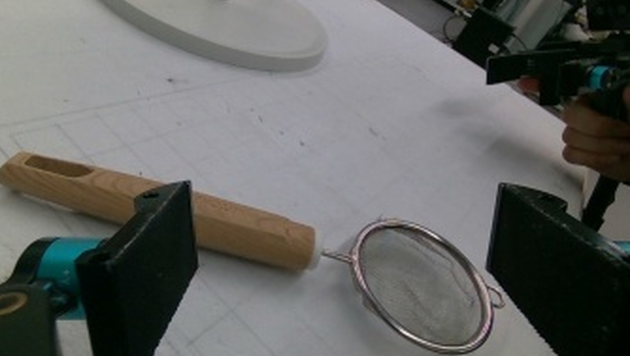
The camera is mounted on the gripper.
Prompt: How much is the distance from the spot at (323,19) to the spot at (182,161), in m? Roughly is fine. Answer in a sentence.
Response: A straight line from the spot at (323,19) to the spot at (182,161) would be 0.34 m long.

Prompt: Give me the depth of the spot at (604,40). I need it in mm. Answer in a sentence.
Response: The spot at (604,40) sits 353 mm from the camera.

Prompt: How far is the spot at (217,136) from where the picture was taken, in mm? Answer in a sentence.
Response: Looking through the camera, the spot at (217,136) is about 227 mm away.

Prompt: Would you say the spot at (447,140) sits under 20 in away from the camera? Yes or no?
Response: yes

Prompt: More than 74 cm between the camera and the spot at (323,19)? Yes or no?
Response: no

